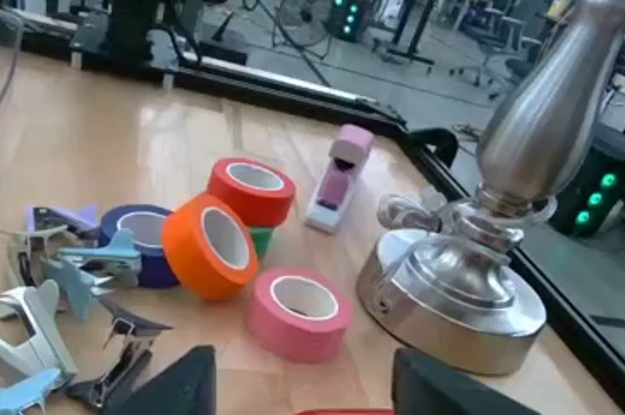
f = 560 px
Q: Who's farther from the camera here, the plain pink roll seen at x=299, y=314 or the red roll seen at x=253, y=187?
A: the red roll
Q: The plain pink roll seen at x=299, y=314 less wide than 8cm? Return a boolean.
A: true
